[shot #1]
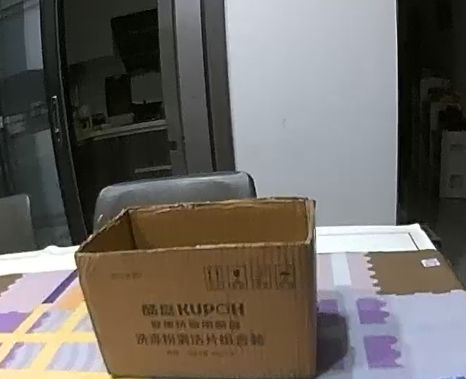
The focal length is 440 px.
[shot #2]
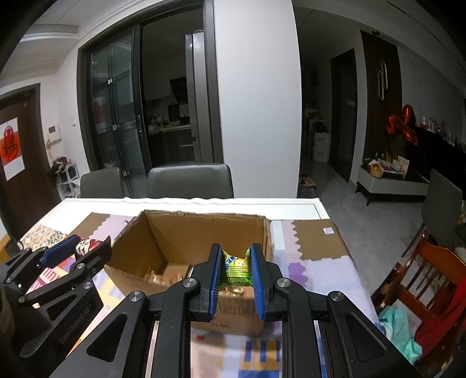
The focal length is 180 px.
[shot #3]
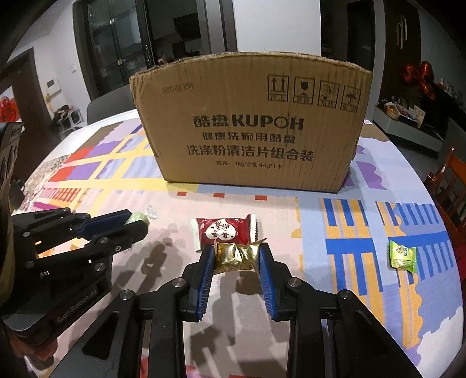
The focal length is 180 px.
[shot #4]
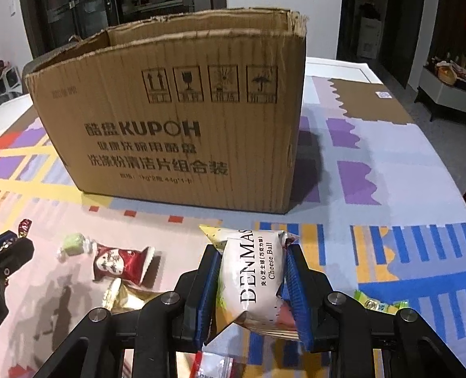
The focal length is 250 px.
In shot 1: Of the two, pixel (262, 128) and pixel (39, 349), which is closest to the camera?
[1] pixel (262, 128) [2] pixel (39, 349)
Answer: [2]
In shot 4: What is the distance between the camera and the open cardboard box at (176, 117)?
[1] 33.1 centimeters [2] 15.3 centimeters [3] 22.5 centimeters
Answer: [2]
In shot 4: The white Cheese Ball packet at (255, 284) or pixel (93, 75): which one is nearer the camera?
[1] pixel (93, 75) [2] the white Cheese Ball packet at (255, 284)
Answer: [2]
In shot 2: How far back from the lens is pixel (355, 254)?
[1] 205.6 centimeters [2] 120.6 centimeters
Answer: [2]
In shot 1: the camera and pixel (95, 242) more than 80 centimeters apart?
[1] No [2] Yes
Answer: [1]
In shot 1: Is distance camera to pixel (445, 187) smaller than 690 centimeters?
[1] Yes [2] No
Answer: [1]
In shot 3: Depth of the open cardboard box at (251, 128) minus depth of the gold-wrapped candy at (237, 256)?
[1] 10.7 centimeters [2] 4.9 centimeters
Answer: [2]
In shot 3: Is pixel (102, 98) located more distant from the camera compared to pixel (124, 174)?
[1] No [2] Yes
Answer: [2]
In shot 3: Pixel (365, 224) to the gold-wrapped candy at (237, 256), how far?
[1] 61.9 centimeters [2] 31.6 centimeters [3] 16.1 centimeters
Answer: [3]
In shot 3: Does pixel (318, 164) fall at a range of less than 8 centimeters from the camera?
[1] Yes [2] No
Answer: [2]
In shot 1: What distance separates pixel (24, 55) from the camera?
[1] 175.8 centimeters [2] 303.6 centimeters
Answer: [1]
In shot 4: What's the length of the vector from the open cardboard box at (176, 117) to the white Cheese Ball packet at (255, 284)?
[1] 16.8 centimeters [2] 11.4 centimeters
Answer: [2]
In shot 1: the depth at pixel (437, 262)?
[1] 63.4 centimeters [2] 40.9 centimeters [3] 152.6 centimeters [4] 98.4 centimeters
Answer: [1]
